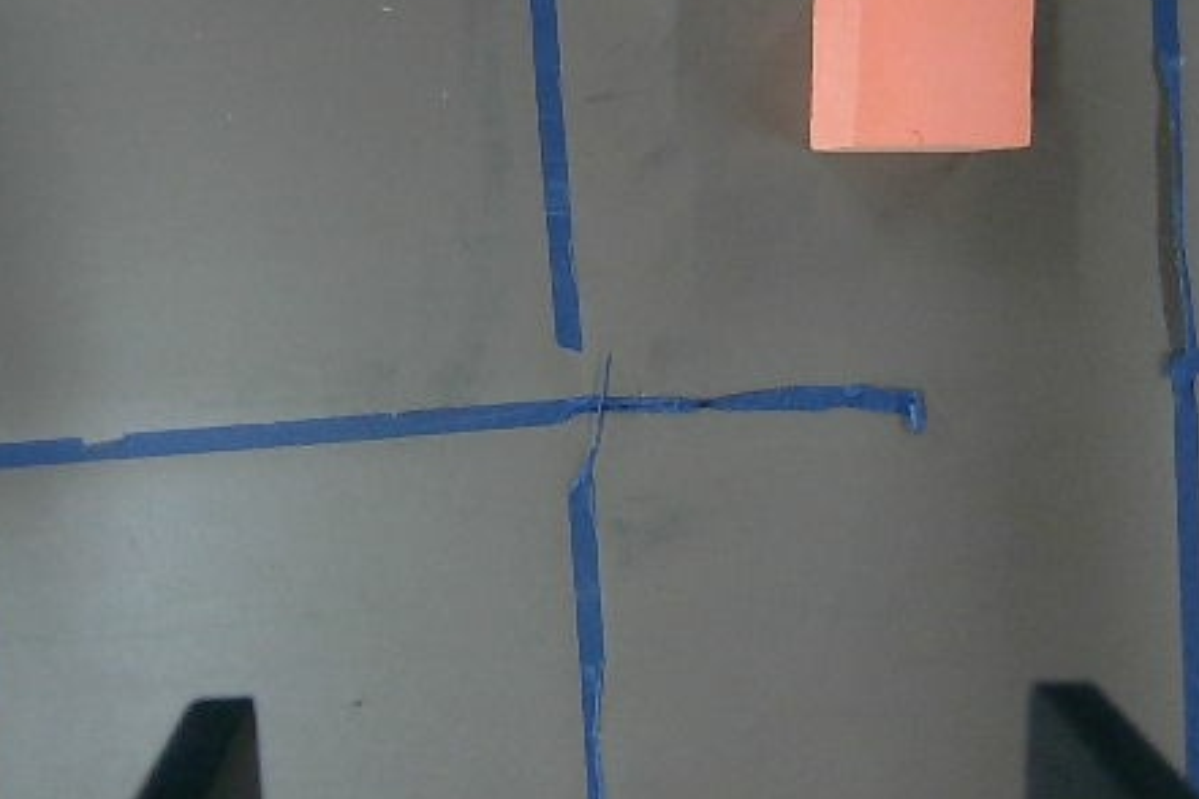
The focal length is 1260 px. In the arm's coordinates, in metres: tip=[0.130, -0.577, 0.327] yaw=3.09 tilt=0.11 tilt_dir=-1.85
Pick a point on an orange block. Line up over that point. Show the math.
Orange block: at (920, 44)
Spot straight below the gripper: (561, 416)
Gap right in the picture ≈ 0.120 m
Gap up in the picture ≈ 0.128 m
Picture right, in the arm's axes = (cos(yaw), sin(yaw)) = (cos(3.09), sin(3.09)) = (-0.999, 0.052)
Picture up, in the arm's axes = (-sin(yaw), cos(yaw)) = (-0.052, -0.999)
Move = gap right * picture right + gap up * picture up = 0.120 * (-0.999, 0.052) + 0.128 * (-0.052, -0.999) = (-0.127, -0.122) m
Goal = tip + move = (0.130, -0.577) + (-0.127, -0.122) = (0.003, -0.699) m
Distance to move = sqrt((-0.127)^2 + (-0.122)^2) = 0.176 m
Lined up already (within 0.02 m)? 0.176 >= 0.02, so no
